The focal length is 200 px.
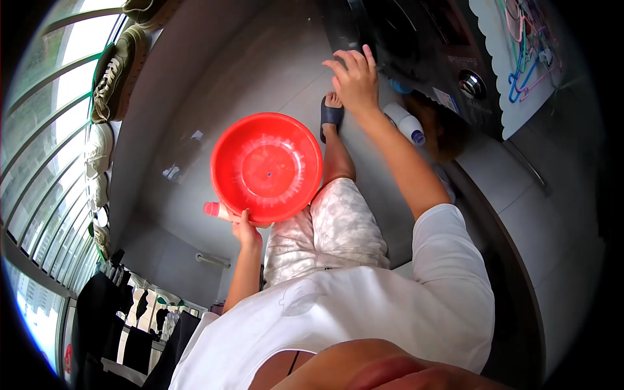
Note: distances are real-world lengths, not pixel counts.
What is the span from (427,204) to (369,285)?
0.689 feet

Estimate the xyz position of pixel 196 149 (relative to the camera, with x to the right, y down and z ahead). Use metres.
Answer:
(-1.343, -0.512, 2.185)

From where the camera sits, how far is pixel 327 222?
0.622 meters

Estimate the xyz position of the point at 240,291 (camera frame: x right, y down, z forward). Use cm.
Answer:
(-16.4, 25.6, 45.0)

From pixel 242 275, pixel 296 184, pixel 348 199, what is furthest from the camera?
pixel 296 184

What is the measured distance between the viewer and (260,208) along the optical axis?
27.64 inches

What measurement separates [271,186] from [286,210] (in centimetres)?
10.4

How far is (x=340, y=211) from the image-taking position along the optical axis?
61.4cm

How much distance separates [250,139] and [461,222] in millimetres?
685

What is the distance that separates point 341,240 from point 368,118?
1.099ft

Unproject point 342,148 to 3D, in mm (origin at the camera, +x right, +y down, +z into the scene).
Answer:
(174, -196, 899)

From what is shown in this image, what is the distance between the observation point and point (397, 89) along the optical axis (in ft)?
2.789

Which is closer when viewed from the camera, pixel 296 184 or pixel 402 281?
pixel 402 281

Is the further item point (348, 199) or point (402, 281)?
point (348, 199)

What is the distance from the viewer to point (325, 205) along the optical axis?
2.189 feet

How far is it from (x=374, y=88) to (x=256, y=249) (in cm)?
50.0

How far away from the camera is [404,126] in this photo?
0.835 meters

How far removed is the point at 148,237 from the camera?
5.829ft

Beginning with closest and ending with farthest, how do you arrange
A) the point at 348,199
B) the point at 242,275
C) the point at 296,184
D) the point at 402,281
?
the point at 402,281 → the point at 242,275 → the point at 348,199 → the point at 296,184

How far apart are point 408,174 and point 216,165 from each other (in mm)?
560

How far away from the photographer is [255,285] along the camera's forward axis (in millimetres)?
487

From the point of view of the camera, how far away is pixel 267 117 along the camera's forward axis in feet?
2.134
